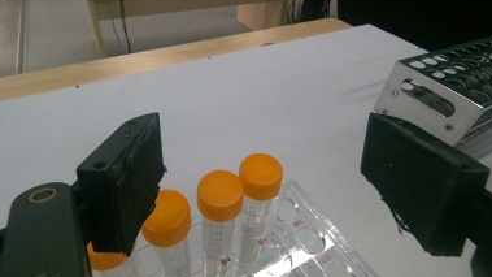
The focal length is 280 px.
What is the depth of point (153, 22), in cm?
227.5
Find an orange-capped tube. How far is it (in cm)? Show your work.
Pixel: (168, 225)
Opposite edges: (144, 236), (186, 236)
Apparent span = 186 - 144 = 42 px
Physical span ≈ 1.6 cm
Depth = focal length · physical span / apparent span = 280 · 1.6 / 42 = 10.7 cm
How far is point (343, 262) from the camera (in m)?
0.152
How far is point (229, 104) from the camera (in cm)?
37.1
